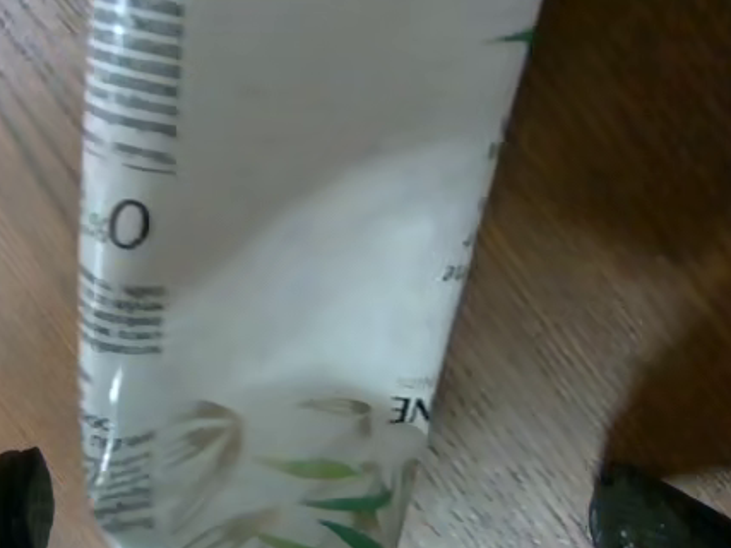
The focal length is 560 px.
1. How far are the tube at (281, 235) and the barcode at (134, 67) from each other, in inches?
Somewhere around 1.0 in.
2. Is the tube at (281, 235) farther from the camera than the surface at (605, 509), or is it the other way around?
It would be the surface at (605, 509).
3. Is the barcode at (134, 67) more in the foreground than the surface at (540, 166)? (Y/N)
Y
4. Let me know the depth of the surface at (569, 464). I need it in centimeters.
10.6 cm or so.
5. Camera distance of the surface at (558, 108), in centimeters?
Estimated at 9.0 cm.
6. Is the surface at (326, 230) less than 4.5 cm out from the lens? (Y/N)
N
